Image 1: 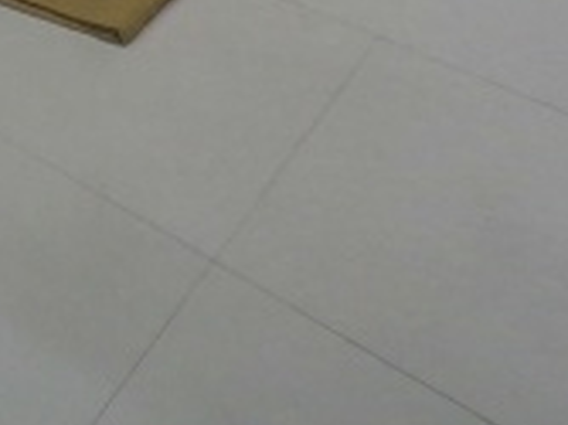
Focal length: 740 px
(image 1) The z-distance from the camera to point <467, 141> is 9 inches.
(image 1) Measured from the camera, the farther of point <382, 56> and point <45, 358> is point <382, 56>.
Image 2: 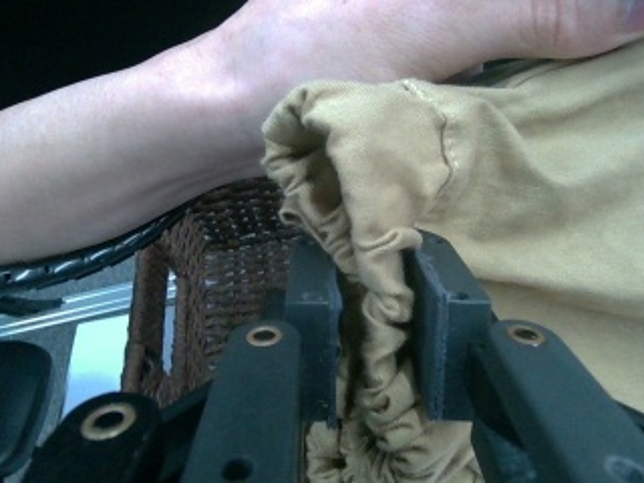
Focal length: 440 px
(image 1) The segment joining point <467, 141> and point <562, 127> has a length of 1 inch.
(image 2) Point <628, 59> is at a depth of 5 inches.
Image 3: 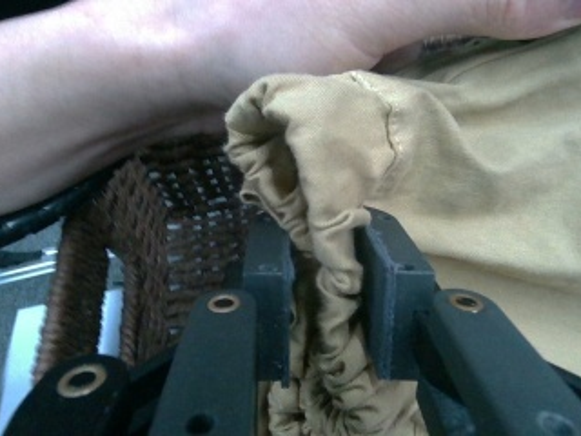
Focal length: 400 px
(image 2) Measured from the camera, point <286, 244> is 16 inches away.
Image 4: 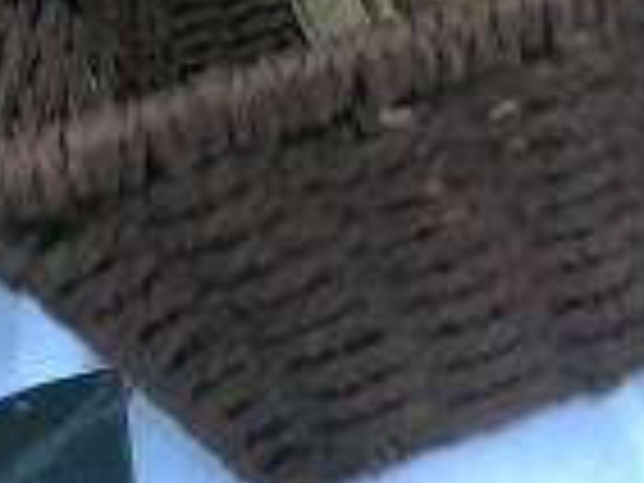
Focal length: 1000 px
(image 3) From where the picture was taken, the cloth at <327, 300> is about 4 inches away.
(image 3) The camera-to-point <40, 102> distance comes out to 6 inches.
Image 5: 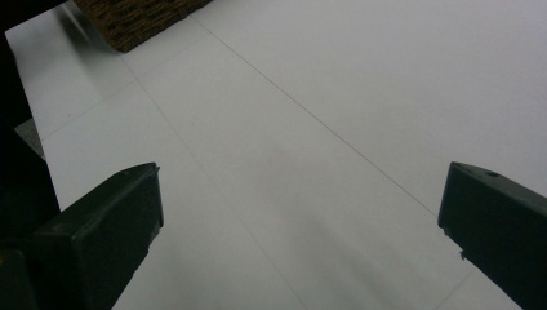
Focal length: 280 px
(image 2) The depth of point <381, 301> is 3 inches.
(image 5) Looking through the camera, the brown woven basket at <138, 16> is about 12 inches away.
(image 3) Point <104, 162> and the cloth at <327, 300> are 5 inches apart.
